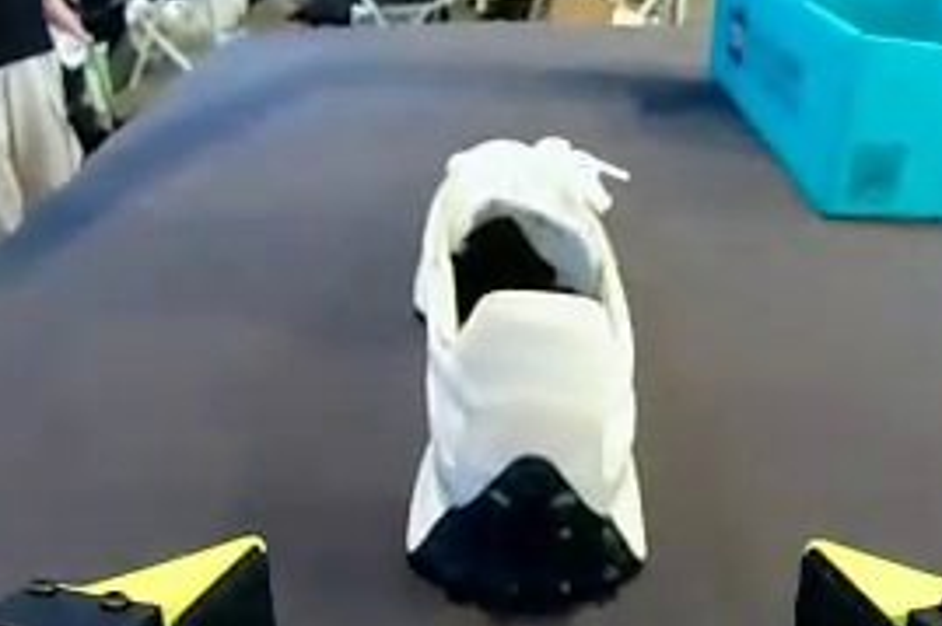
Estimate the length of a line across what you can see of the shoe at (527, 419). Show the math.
Actual size ≈ 18.6 cm
Edges: (527, 145), (527, 613)
Size in pixels = 613 - 145 = 468 px
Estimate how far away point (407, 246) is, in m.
0.476
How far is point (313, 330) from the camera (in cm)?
40.0
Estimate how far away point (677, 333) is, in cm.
40.2
